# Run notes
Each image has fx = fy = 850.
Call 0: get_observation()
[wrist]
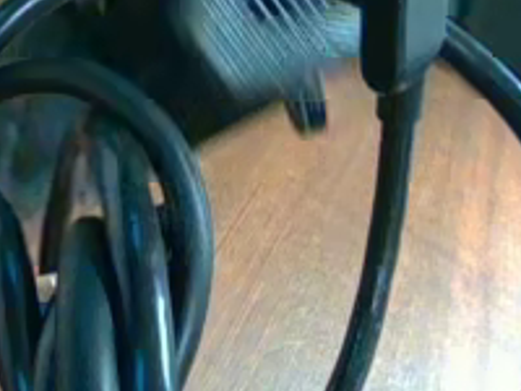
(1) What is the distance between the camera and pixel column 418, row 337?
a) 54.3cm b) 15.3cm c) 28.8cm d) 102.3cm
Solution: a) 54.3cm
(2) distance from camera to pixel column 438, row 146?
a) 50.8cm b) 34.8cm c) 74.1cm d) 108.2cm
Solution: c) 74.1cm
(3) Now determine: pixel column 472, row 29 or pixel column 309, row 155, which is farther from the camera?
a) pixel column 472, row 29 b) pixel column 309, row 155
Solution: b) pixel column 309, row 155
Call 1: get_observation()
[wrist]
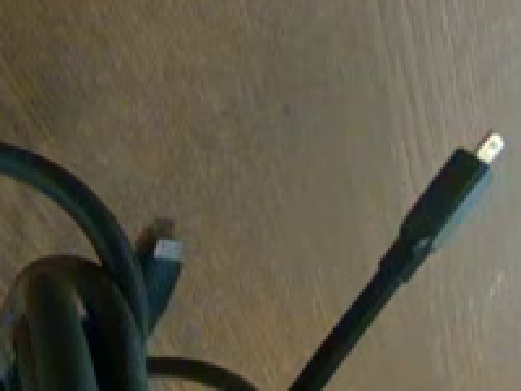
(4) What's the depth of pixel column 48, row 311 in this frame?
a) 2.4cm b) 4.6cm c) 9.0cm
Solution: c) 9.0cm
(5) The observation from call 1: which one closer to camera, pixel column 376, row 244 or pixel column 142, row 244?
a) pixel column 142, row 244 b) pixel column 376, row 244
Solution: a) pixel column 142, row 244
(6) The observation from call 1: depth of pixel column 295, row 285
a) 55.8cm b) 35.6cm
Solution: b) 35.6cm
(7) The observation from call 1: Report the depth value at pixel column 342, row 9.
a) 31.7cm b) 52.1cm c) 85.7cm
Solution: a) 31.7cm
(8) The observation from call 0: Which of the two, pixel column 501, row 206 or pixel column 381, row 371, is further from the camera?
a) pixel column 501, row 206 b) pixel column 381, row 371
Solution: a) pixel column 501, row 206
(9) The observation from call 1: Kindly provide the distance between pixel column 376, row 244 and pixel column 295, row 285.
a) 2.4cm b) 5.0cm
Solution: b) 5.0cm
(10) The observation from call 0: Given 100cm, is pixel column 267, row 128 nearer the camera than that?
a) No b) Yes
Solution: b) Yes
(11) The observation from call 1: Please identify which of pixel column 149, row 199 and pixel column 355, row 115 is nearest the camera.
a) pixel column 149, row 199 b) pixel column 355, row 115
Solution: a) pixel column 149, row 199
